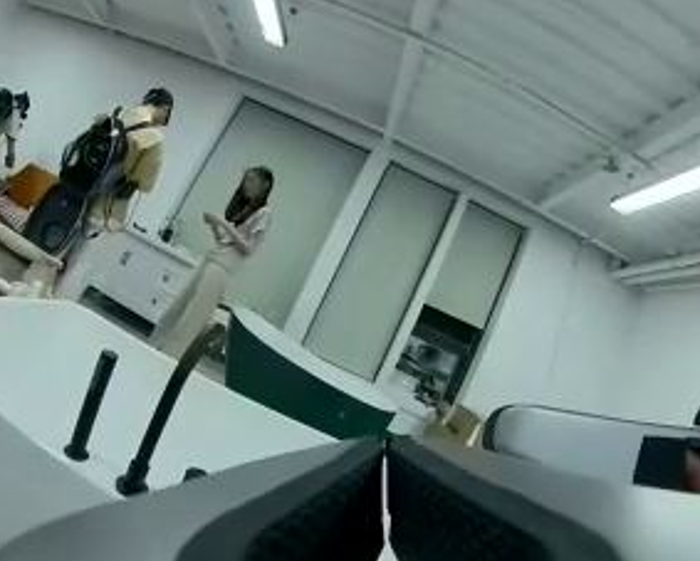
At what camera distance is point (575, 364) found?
11.465 feet

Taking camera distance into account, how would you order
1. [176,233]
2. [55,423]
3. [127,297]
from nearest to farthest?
1. [55,423]
2. [127,297]
3. [176,233]

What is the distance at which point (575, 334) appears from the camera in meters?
3.52

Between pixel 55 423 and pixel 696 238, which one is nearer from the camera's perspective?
pixel 55 423

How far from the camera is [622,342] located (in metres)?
3.52

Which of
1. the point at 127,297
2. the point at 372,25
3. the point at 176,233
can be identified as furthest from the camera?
the point at 176,233

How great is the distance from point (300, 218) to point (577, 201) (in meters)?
2.79

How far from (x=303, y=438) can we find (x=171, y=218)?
3.14 meters

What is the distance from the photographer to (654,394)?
9.448 ft

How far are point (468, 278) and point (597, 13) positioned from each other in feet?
8.70

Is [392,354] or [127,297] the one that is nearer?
[127,297]

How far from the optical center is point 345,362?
362.4 centimetres

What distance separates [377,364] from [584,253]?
2540 millimetres

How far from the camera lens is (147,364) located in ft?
3.91

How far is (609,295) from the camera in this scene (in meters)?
3.56

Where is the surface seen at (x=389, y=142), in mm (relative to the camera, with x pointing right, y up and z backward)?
(405, 1461, -3741)

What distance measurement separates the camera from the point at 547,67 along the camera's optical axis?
6.631 feet

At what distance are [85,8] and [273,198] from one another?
3.56 metres

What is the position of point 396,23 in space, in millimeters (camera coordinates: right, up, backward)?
(312, 1837, -2298)

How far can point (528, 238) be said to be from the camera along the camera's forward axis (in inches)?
142.08

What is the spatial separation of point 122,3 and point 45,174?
218.1cm

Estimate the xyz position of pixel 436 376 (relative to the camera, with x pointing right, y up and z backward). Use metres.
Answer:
(0.873, -0.997, -3.703)
